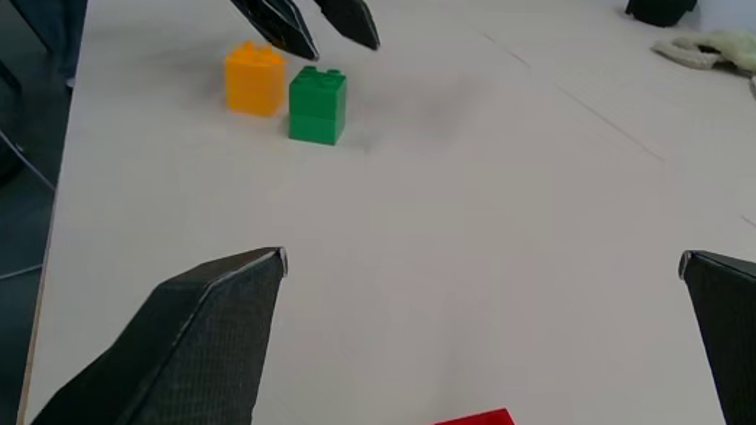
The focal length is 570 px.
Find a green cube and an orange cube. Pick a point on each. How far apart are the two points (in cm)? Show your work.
Green cube: at (317, 94), depth ≈ 34.5 cm
Orange cube: at (256, 70), depth ≈ 36.2 cm
Offset in the image plane ≈ 4.7 cm
Depth offset = 36.2 - 34.5 = 1.7 cm
Straight-line distance = sqrt(offset in the image plane^2 + depth offset^2) = sqrt(4.7^2 + 1.7^2) = 5.0 cm
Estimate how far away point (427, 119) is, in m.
0.418
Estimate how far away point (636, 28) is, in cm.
78.9
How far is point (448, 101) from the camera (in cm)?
45.0
